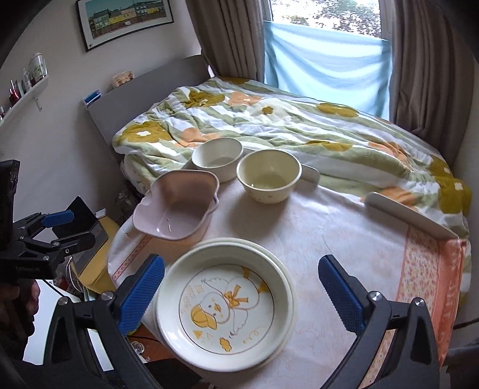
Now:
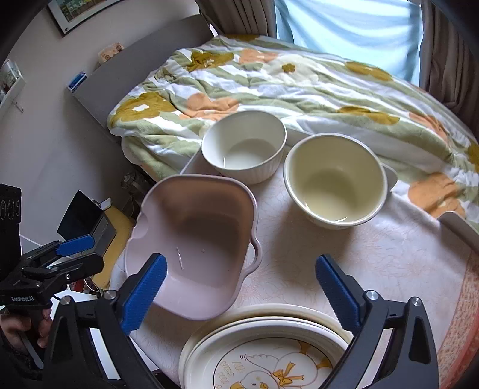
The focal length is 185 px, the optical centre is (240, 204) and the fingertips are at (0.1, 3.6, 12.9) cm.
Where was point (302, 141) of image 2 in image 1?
[251, 153]
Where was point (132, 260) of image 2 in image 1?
[139, 218]
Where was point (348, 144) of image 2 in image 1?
[281, 154]
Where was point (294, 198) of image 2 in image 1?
[243, 183]
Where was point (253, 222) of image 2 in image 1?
[216, 189]
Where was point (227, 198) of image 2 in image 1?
[203, 185]
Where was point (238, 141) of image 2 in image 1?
[214, 158]
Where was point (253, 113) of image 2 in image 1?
[225, 139]
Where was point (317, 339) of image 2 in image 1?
[255, 261]
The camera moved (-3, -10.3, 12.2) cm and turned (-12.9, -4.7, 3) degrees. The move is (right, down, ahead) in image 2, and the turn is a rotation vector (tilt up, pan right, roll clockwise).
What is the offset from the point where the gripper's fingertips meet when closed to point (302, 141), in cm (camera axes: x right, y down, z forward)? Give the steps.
In image 1: (251, 153)
Lens distortion: too large to triangulate
Depth: about 19.2 cm
Right of the camera: about 7.0 cm
Down from the camera: about -7.1 cm
From the fingertips = (right, down, depth) - fingertips = (7.0, -7.1, 19.2) - (0.1, 3.6, 12.9) = (6.9, -10.7, 6.3) cm
Between the fingers? no
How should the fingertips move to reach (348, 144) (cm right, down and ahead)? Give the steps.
In image 1: (281, 154)
Lens distortion: too large to triangulate
Depth: about 18.0 cm
Right of the camera: about 12.6 cm
Down from the camera: about -7.0 cm
From the fingertips = (right, down, depth) - fingertips = (12.6, -7.0, 18.0) - (0.1, 3.6, 12.9) = (12.5, -10.6, 5.1) cm
Between the fingers? no
